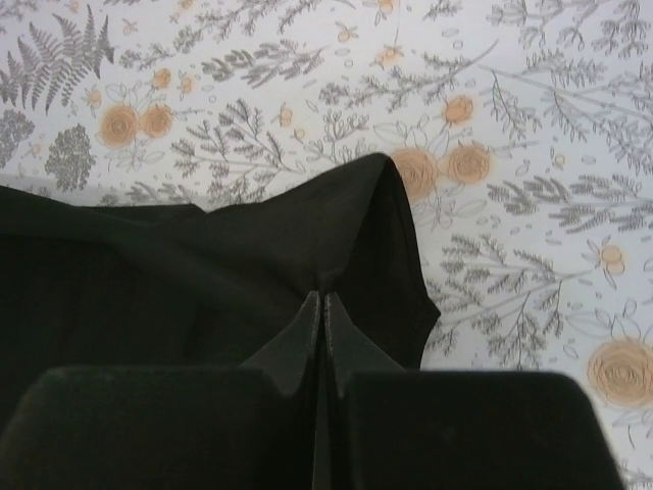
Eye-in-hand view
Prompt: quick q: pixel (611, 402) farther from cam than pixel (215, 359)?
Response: No

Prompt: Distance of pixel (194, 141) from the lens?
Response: About 13.1 inches

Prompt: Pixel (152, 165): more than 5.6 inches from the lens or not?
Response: Yes

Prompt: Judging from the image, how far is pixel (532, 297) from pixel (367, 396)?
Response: About 10.1 inches

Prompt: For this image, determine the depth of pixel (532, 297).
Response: About 10.0 inches

